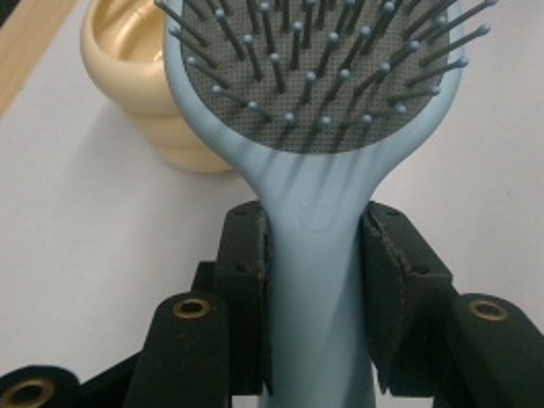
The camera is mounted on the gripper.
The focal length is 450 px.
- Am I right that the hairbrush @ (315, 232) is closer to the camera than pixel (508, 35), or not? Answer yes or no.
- yes
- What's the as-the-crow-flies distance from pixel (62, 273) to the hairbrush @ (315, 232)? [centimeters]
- 25.2 cm
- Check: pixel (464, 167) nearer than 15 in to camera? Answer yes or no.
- yes
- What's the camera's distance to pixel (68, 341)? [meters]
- 0.269 m
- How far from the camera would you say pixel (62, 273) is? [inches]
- 11.4 in
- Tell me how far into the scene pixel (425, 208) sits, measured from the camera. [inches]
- 10.1 in
